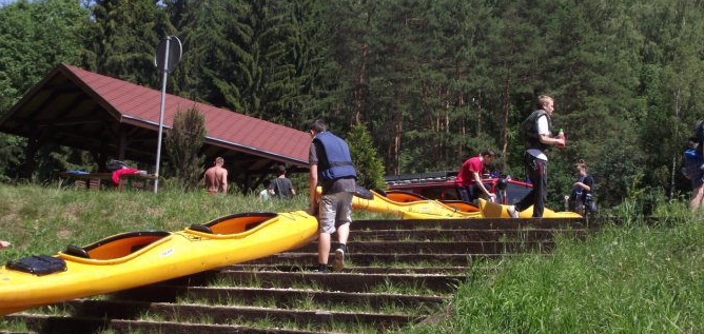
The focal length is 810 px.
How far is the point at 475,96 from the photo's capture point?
5228cm

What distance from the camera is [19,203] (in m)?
12.8

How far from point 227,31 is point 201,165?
35948 millimetres

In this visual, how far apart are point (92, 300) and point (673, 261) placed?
547cm

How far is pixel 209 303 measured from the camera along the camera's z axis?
7935 mm

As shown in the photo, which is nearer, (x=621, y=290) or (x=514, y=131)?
(x=621, y=290)

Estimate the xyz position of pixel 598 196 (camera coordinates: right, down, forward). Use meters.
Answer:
(12.40, 1.49, 40.94)

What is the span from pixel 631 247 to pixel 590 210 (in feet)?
16.0

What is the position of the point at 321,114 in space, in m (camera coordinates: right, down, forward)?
(-1.97, -3.45, 53.21)

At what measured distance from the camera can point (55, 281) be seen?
21.8ft

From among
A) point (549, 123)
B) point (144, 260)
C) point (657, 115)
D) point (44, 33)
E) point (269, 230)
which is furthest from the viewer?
point (44, 33)

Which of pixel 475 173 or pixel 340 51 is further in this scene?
pixel 340 51

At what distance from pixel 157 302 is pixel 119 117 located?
12.6 metres

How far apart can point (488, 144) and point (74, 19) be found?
31.2 meters

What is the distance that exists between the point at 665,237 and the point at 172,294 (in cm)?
481

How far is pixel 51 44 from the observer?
54239mm

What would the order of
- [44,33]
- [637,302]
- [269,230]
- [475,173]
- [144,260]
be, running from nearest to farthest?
[637,302] < [144,260] < [269,230] < [475,173] < [44,33]

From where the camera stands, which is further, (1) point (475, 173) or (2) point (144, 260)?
(1) point (475, 173)

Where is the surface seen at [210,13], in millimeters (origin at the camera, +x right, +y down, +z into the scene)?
(-10425, -11317, 59735)

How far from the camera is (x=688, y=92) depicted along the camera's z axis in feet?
144

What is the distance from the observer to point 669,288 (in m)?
6.19

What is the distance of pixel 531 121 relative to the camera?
10538 mm

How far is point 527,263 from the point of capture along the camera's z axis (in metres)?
6.80
